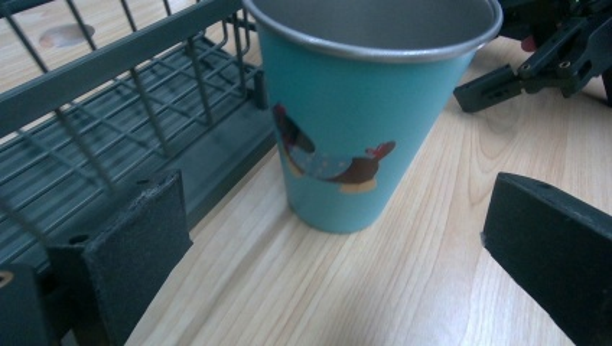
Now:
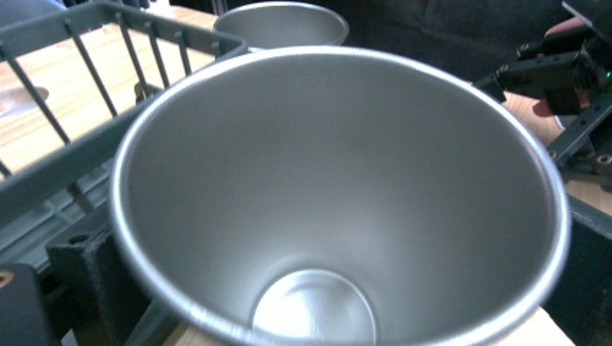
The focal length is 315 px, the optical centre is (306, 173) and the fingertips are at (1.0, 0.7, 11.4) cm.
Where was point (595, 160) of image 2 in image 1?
[558, 66]
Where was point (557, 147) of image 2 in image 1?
[531, 61]
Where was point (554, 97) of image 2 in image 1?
[538, 30]
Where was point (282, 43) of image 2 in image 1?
out of view
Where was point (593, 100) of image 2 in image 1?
[565, 23]
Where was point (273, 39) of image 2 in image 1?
out of view
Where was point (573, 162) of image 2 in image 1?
[543, 72]
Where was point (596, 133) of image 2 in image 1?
[564, 50]
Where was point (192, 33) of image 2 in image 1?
out of view
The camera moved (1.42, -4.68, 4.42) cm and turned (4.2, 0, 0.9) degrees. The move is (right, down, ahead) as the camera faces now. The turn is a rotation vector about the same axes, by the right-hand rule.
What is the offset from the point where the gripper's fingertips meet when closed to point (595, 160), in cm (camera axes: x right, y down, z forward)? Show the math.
Same point in image 1: (558, 66)
Lens distortion: small
With the camera's turn undone = (558, 66) rotated by (-4.2, 0, -0.9) degrees = (551, 87)
Parallax in y = 87 − 160 = -73 px
Pixels from centre = 87 − 173 = -86 px
Depth = (focal length × move down − pixels from centre × move ahead) ÷ parallax = (315 × (-4.68) − (-86) × 4.42) ÷ (-73) = (-1474.2 − (-380.12)) ÷ (-73) = -1094.08 ÷ (-73) = 15.0 cm
Right of the camera ≈ 14.0 cm
Down from the camera ≈ -0.6 cm
From the fingertips = (right, down, depth) − fingertips = (14.0, -0.6, 15.0) − (1.0, 0.7, 11.4) = (13.0, -1.3, 3.6) cm
Would closing now pinch that exact spot? no
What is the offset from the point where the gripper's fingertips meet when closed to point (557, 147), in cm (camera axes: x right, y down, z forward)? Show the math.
Same point in image 1: (531, 61)
Lens distortion: small
With the camera's turn undone = (531, 61) rotated by (-4.2, 0, -0.9) degrees = (524, 83)
Parallax in y = 83 − 147 = -64 px
Pixels from centre = 83 − 173 = -90 px
Depth = (focal length × move down − pixels from centre × move ahead) ÷ parallax = (315 × (-4.68) − (-90) × 4.42) ÷ (-64) = (-1474.2 − (-397.8)) ÷ (-64) = -1076.4 ÷ (-64) = 16.8 cm
Right of the camera ≈ 13.6 cm
Down from the camera ≈ -1.4 cm
From the fingertips = (right, down, depth) − fingertips = (13.6, -1.4, 16.8) − (1.0, 0.7, 11.4) = (12.6, -2.1, 5.4) cm
Would closing now pinch that exact spot? no
